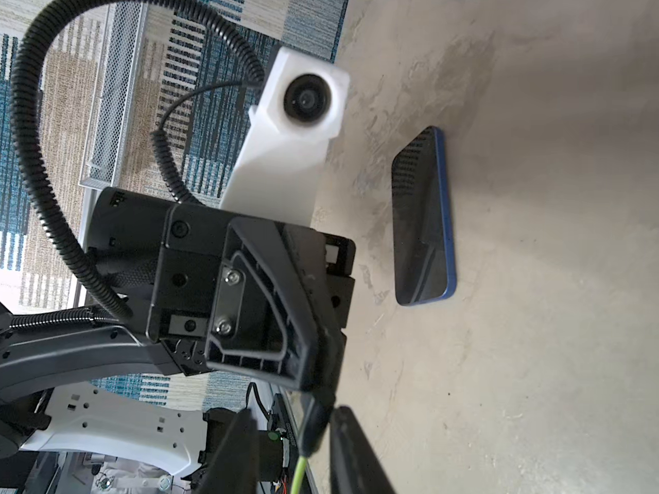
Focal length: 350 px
I need the length of the phone. In cm, please. Reply in plain English.
Answer: Based on the photo, the length of the phone is estimated at 15.3 cm.
